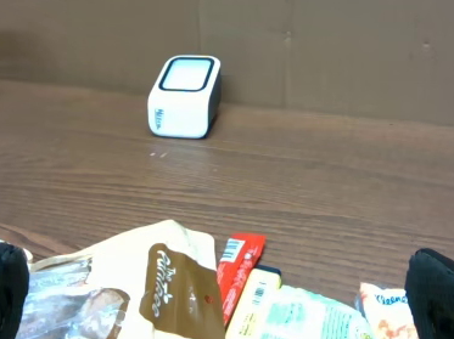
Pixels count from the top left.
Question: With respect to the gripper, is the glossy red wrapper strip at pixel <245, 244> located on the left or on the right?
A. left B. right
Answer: B. right

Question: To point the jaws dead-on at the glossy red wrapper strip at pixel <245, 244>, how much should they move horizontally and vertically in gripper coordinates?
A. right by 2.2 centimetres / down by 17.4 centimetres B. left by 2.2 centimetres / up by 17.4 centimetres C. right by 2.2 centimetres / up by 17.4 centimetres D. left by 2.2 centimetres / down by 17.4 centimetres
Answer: A. right by 2.2 centimetres / down by 17.4 centimetres

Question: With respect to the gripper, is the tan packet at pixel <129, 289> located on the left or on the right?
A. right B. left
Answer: B. left

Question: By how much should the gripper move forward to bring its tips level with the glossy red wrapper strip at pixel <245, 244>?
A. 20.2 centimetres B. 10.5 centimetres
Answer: A. 20.2 centimetres

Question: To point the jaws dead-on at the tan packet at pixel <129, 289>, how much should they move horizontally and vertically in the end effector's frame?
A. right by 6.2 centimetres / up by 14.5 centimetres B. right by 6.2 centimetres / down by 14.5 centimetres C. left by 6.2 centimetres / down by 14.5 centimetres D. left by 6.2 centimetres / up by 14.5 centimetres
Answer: C. left by 6.2 centimetres / down by 14.5 centimetres

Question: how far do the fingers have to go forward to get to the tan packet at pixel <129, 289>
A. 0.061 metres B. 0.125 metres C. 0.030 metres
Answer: B. 0.125 metres

